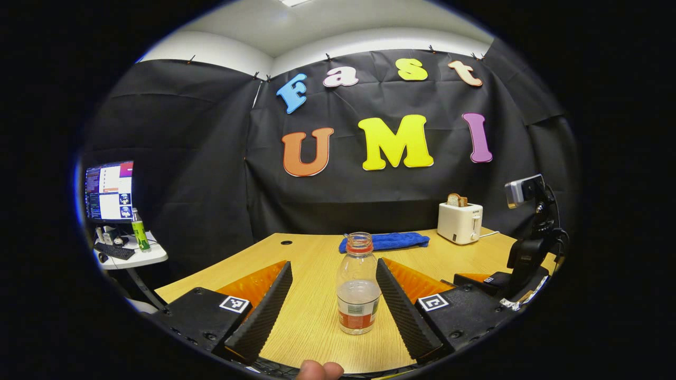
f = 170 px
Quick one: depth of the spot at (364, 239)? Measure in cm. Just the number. 17.0
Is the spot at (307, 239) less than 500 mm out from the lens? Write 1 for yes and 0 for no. 0
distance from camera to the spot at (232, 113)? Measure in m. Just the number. 0.776
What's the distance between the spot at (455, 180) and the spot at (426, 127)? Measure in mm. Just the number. 316
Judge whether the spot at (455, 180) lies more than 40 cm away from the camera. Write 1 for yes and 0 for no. 1
